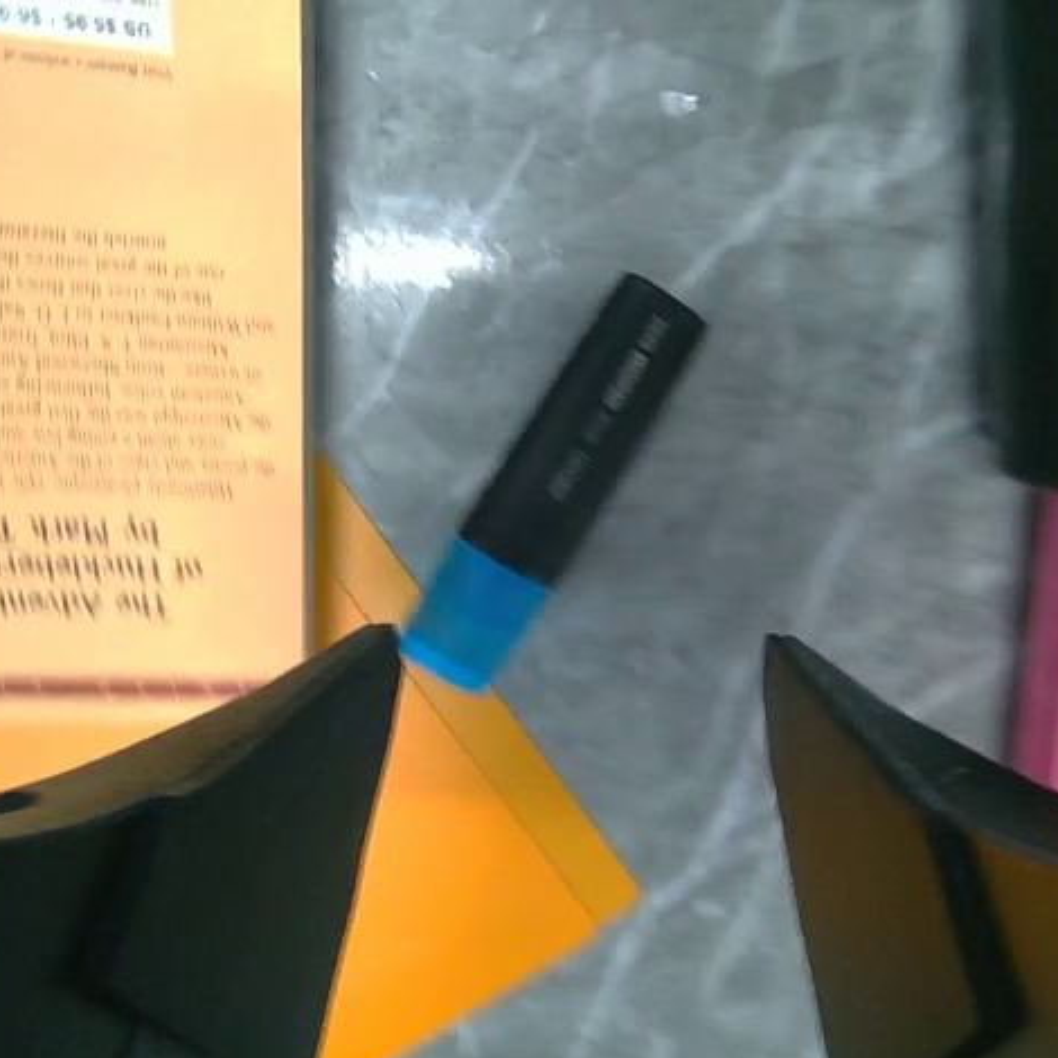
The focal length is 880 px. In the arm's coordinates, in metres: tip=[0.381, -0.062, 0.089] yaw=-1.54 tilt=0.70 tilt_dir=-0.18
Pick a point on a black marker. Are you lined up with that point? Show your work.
Black marker: pixel (534, 516)
Where the gripper would land if it went straight down: (546, 571)
Error right in the picture ≈ -0.004 m
Error up in the picture ≈ 0.013 m
Picture right, in the arm's axes = (cos(yaw), sin(yaw)) = (cos(-1.54), sin(-1.54)) = (0.031, -1.000)
Picture up, in the arm's axes = (-sin(yaw), cos(yaw)) = (1.000, 0.031)
Move = error right * picture right + error up * picture up = -0.004 * (0.031, -1.000) + 0.013 * (1.000, 0.031) = (0.013, 0.004) m
New position = tip + move = (0.381, -0.062) + (0.013, 0.004) = (0.394, -0.058) m
Length of the move = sqrt(0.013^2 + 0.004^2) = 0.014 m
Lined up (within 0.02 m)? 0.014 < 0.02, so yes
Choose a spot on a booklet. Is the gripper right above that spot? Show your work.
Booklet: pixel (104, 523)
Where the gripper would land if it went straight down: (546, 571)
Error right in the picture ≈ -0.095 m
Error up in the picture ≈ 0.015 m
Picture right, in the arm's axes = (cos(yaw), sin(yaw)) = (cos(-1.54), sin(-1.54)) = (0.031, -1.000)
Picture up, in the arm's axes = (-sin(yaw), cos(yaw)) = (1.000, 0.031)
Move = error right * picture right + error up * picture up = -0.095 * (0.031, -1.000) + 0.015 * (1.000, 0.031) = (0.012, 0.095) m
New position = tip + move = (0.381, -0.062) + (0.012, 0.095) = (0.393, 0.033) m
Length of the move = sqrt(0.012^2 + 0.095^2) = 0.096 m
Lined up (within 0.02 m)? 0.096 >= 0.02, so no
